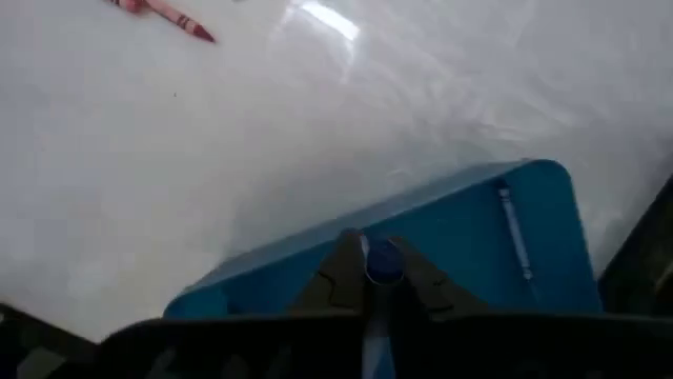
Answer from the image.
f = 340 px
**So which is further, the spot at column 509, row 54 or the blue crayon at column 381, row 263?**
The spot at column 509, row 54, I'd say.

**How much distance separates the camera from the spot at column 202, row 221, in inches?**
Looks like 10.3 in.

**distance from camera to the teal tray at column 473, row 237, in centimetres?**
The teal tray at column 473, row 237 sits about 26.3 cm away.

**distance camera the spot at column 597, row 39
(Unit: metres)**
Roughly 0.241 m.

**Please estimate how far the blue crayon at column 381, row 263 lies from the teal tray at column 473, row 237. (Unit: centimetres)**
I get 20.5 cm.

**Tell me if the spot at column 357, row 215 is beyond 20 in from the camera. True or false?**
false

